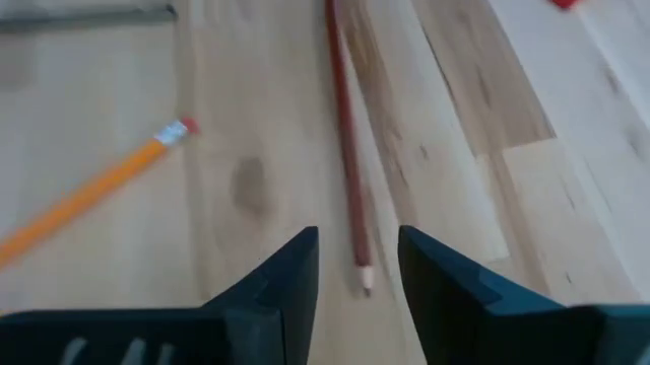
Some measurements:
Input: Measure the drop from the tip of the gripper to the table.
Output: 3.9 cm.
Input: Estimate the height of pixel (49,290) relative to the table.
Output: 0.0 cm.
